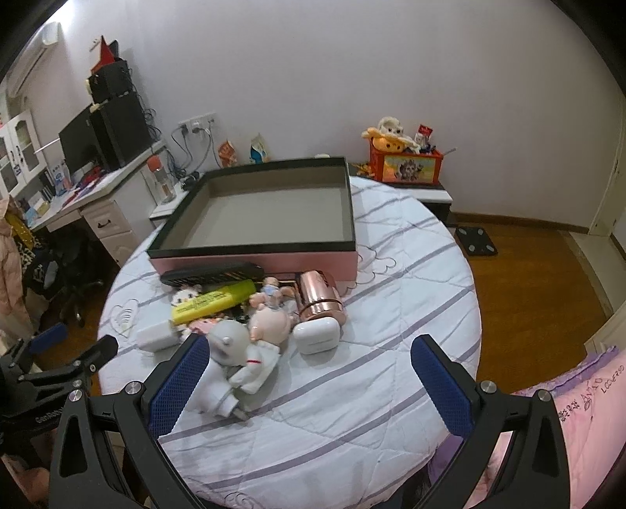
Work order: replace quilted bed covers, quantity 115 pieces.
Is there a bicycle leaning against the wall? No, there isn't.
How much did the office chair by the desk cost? The photo can't tell us what the chair cost.
Which sits closer to the camera, the toy box at [405, 165] or the point at [155, 335], in this frame? Going with the point at [155, 335].
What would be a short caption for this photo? Small items piled beside an open box
What's the distance from my viewpoint to the scale at [475, 241]? A rough figure will do. That's 126 centimeters.
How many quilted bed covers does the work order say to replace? The work order says to replace 115 pieces.
